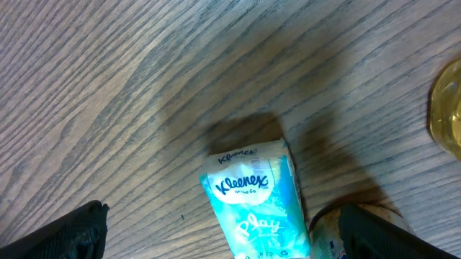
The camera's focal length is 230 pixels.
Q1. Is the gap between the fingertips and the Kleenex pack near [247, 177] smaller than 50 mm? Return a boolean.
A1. true

